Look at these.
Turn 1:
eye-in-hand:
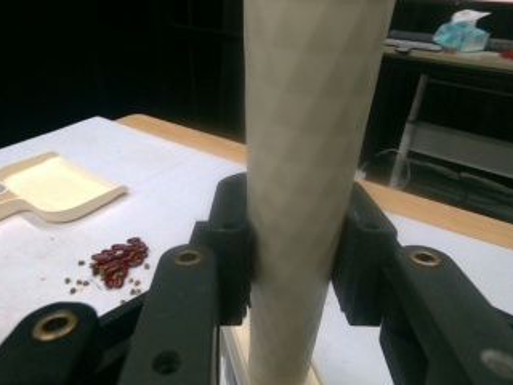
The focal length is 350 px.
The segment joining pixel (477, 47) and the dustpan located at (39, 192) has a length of 129.4 centimeters.
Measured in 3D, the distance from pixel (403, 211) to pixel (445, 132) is 125.7 centimeters.
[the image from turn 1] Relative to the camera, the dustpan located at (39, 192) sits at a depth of 46.9 centimeters.
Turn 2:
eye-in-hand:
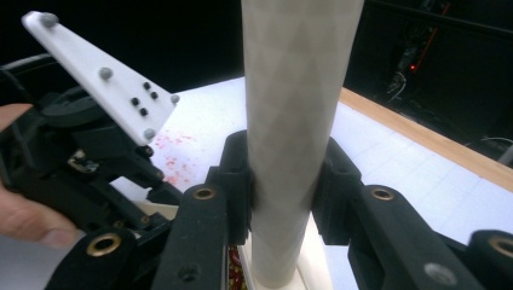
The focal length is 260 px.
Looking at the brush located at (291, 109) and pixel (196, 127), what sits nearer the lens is the brush located at (291, 109).
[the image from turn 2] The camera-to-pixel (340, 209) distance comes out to 7.9 centimeters.
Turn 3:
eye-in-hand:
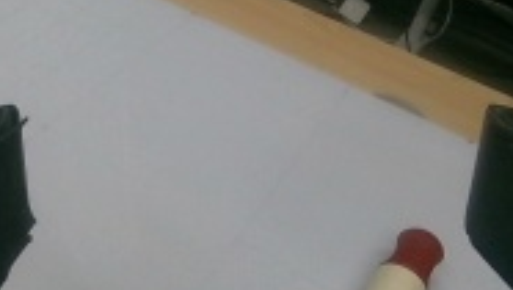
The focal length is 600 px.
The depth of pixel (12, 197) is 8.9 centimeters.
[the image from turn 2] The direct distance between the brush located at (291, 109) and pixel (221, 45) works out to 105.7 centimeters.
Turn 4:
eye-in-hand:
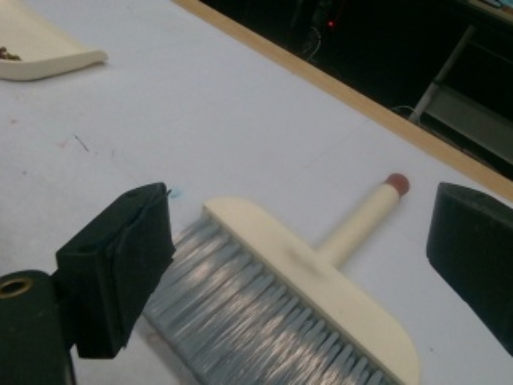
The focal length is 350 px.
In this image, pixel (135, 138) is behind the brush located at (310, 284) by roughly 8.9 centimeters.
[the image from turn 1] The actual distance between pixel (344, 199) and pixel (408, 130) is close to 166.6 centimeters.
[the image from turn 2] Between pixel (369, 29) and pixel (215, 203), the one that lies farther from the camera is pixel (369, 29).
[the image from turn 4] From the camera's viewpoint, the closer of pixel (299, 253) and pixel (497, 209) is pixel (497, 209).
